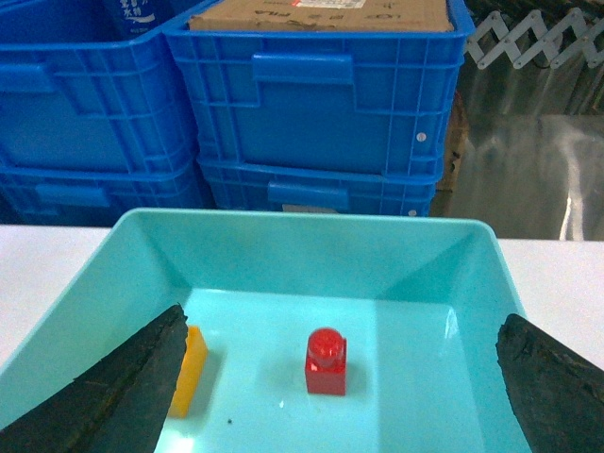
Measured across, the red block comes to 30 millimeters.
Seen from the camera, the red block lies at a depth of 276 millimeters.
